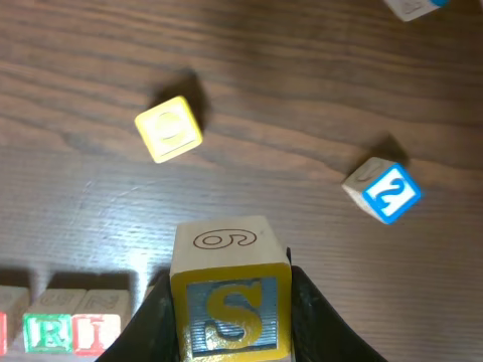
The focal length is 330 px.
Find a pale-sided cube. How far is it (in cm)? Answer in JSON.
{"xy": [230, 275], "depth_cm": 8.1}
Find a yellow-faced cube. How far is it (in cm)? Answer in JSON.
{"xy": [165, 124], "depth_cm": 18.5}
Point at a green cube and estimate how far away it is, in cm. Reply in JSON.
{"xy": [47, 327], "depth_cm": 20.7}
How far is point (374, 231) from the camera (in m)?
0.240
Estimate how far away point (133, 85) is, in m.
0.209
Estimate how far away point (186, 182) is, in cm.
22.4
